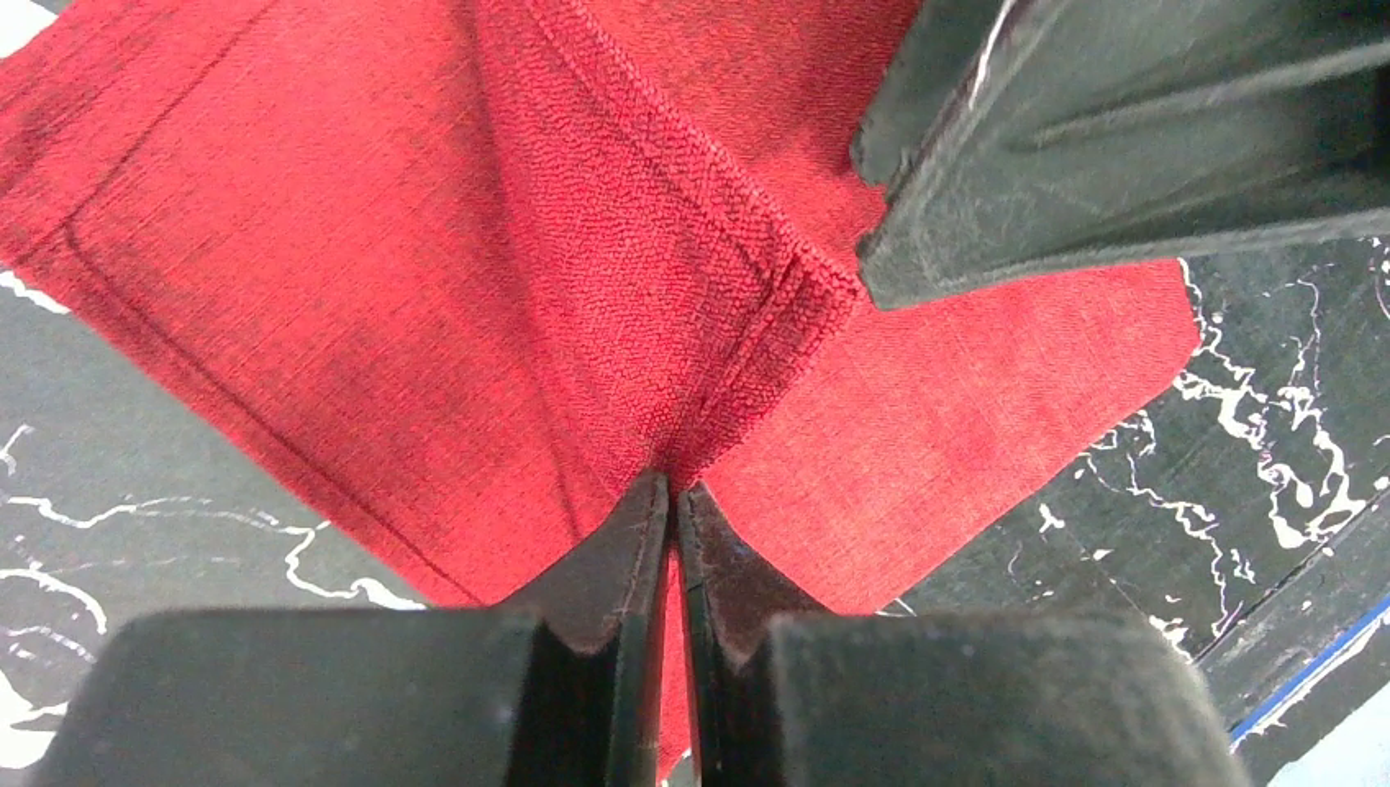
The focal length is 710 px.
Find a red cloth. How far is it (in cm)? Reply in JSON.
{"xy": [456, 230], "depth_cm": 17.7}
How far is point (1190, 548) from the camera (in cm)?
29.0
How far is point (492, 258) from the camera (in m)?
0.181
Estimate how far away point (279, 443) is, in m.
0.180
